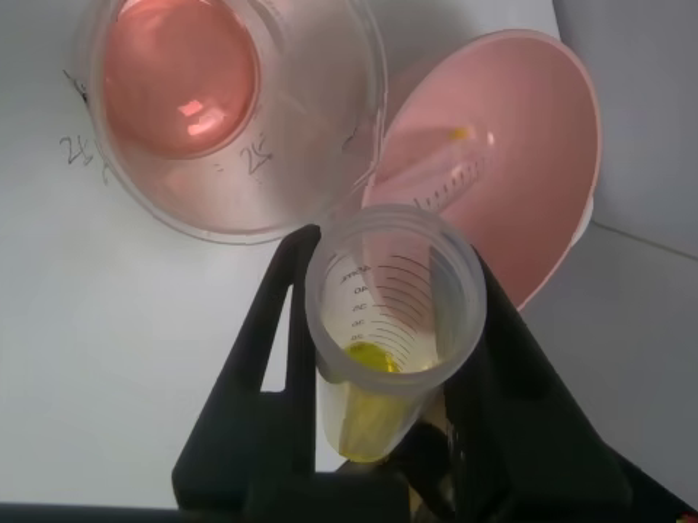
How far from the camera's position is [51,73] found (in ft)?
0.599

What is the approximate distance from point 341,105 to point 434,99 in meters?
0.051

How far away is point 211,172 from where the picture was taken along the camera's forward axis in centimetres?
22.9

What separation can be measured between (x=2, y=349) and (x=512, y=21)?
1.069 ft

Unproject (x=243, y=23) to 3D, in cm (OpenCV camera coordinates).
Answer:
(-4.7, -10.7, 21.0)

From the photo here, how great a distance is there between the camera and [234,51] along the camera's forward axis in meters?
0.212

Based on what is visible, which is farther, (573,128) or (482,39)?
(573,128)

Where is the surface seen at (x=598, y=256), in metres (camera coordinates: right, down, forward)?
(0.228, -0.005, 0.437)

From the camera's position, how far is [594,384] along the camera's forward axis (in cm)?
43.3

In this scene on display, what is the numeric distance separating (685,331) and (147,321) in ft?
1.339

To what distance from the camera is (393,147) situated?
0.265 m

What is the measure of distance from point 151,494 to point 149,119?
0.226m

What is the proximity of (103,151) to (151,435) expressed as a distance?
16.5cm

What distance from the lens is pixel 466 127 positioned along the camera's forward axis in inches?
10.92

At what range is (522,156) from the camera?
278 mm

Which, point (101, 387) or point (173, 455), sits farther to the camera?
point (173, 455)

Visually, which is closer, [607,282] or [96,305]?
[96,305]

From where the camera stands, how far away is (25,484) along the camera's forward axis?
242 mm

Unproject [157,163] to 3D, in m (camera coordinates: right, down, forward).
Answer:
(-0.088, -0.045, 0.214)

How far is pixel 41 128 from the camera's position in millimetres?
188

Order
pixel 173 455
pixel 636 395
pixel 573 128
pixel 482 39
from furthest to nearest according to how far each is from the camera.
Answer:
pixel 636 395
pixel 173 455
pixel 573 128
pixel 482 39

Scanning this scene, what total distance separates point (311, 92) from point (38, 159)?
0.418 ft

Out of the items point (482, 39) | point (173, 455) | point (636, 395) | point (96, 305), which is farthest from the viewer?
point (636, 395)
